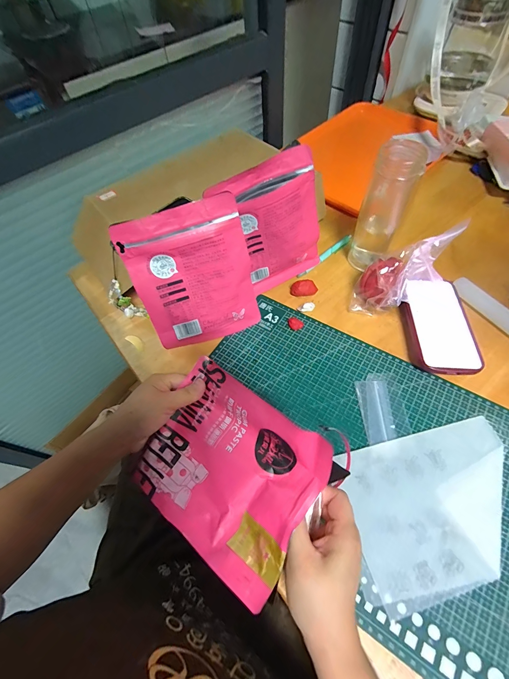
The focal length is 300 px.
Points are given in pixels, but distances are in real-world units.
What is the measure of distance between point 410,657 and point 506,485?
0.202m

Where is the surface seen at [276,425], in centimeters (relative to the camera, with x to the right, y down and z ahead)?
(2.0, 8.0, 27.8)

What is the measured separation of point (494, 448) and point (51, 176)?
76.0cm

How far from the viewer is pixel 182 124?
1.954 feet

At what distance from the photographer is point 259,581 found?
24.9cm

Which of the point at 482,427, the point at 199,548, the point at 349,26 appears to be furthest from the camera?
the point at 349,26

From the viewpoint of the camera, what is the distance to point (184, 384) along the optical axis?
0.353 meters

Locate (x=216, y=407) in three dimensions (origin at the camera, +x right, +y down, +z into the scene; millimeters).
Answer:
(-43, 77, 338)

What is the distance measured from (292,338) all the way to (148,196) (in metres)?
0.363

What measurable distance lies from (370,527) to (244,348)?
0.272 meters

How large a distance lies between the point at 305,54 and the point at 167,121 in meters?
1.599

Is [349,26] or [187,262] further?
[349,26]

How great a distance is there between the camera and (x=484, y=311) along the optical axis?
456 millimetres

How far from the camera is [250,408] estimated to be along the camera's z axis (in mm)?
303

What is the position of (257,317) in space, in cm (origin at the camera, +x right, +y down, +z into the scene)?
(0.5, -3.5, 48.1)

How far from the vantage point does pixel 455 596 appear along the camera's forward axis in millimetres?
294

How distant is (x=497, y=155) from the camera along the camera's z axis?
593 mm

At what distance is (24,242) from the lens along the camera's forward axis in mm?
540

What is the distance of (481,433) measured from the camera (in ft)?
1.205

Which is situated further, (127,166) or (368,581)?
(127,166)

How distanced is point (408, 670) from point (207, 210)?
510mm

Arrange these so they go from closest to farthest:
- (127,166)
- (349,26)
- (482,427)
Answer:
1. (482,427)
2. (127,166)
3. (349,26)

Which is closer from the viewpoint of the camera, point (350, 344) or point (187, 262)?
point (187, 262)
